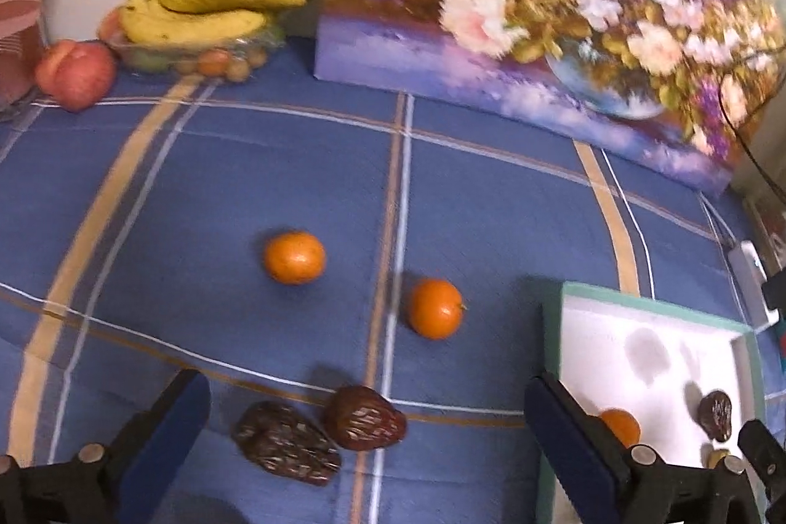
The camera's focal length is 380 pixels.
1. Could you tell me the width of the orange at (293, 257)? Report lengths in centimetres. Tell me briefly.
roughly 3.7 centimetres
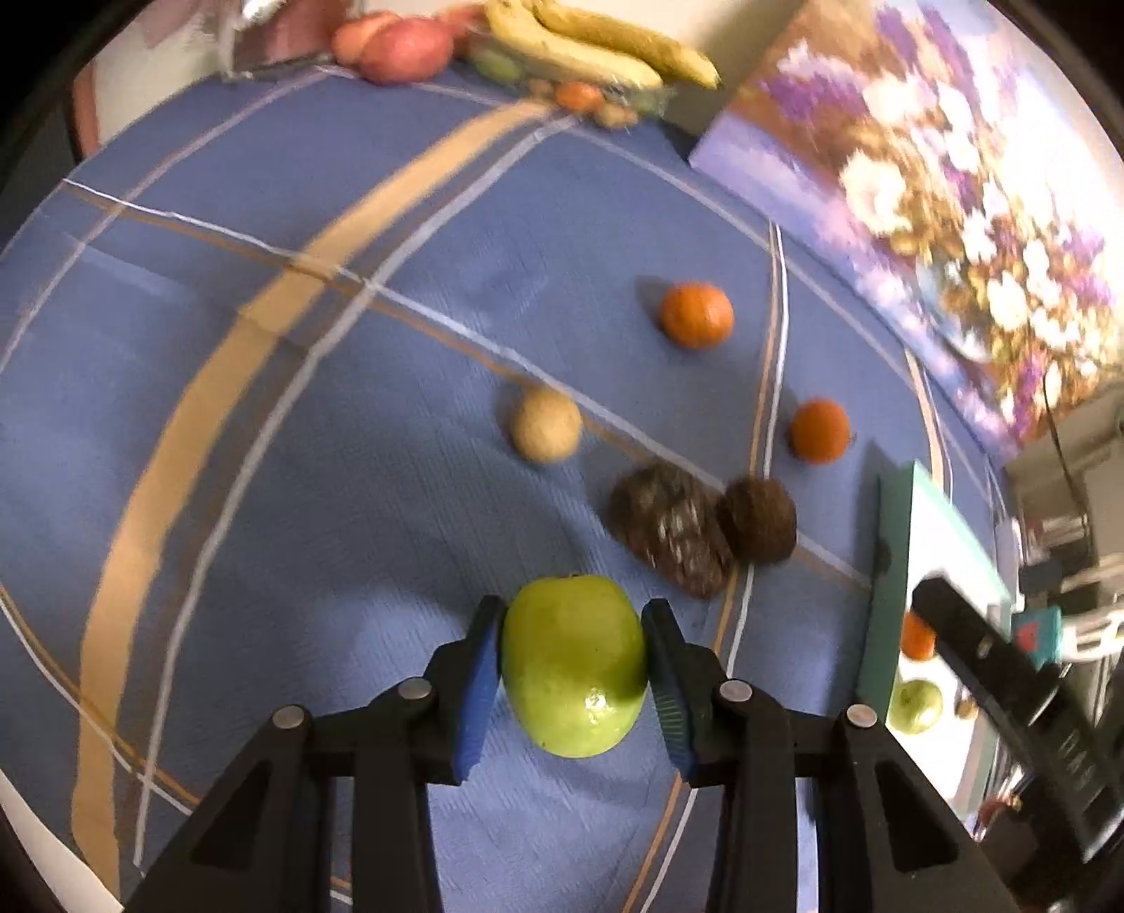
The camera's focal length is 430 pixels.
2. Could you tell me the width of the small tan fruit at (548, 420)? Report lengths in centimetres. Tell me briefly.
roughly 2.4 centimetres
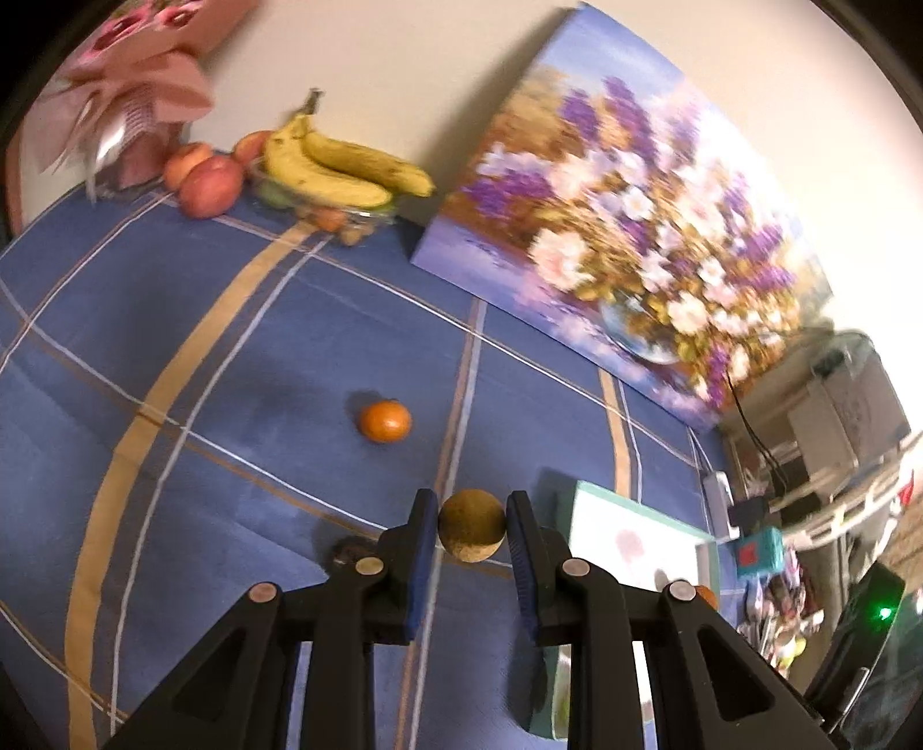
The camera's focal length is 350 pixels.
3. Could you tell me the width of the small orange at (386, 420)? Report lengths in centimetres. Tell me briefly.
roughly 3.8 centimetres
